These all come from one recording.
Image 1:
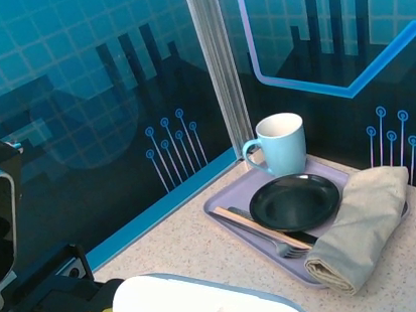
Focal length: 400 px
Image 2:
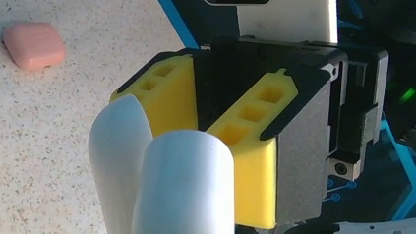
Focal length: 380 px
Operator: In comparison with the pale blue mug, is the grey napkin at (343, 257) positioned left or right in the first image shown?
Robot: right
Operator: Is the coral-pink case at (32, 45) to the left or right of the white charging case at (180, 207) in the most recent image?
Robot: left
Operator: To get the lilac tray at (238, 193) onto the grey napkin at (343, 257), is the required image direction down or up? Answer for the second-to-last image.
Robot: down
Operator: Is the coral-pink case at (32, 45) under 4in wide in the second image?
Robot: yes
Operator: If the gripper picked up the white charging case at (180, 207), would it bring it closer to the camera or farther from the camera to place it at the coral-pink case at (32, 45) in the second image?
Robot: farther
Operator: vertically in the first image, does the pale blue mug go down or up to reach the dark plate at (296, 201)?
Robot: down
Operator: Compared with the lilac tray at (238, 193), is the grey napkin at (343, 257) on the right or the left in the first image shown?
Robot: right
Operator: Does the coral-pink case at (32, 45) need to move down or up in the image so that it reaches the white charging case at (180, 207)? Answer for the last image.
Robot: down
